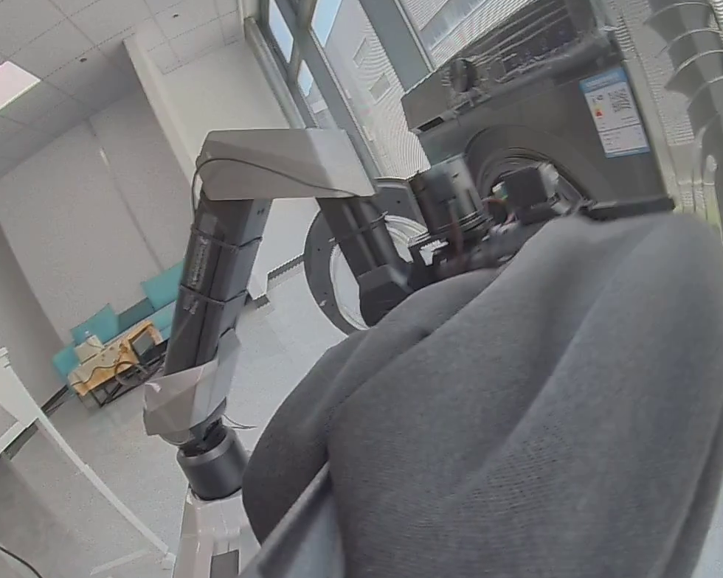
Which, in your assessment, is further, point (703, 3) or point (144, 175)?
point (144, 175)

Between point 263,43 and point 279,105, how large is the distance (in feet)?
2.54

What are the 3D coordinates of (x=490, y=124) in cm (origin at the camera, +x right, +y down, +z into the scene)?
(22.5, -28.8, 61.2)

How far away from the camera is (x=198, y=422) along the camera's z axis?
423 millimetres

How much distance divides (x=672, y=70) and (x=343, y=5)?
7.725 ft

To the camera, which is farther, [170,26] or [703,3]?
[170,26]

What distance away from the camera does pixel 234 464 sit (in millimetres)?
462

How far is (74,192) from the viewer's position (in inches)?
161.76

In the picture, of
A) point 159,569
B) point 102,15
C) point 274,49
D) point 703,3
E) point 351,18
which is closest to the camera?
point 703,3

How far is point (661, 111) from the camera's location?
35.9 cm

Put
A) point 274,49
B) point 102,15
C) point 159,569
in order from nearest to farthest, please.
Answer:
point 159,569 < point 102,15 < point 274,49

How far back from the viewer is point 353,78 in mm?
2588

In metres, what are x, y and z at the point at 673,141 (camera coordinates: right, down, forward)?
(0.395, -0.179, 0.372)

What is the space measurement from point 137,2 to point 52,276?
348.8 centimetres

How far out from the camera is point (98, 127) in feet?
13.23

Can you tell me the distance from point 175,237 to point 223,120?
5.125 ft

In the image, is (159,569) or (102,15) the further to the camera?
(102,15)

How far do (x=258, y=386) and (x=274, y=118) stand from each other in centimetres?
361.2

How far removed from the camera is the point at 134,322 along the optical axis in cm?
436.6

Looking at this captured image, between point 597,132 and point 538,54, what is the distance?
135mm

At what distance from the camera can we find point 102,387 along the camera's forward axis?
11.036 ft

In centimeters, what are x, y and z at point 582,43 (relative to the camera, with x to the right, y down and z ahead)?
(26.2, -29.0, 35.6)

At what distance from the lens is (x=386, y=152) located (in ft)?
9.06
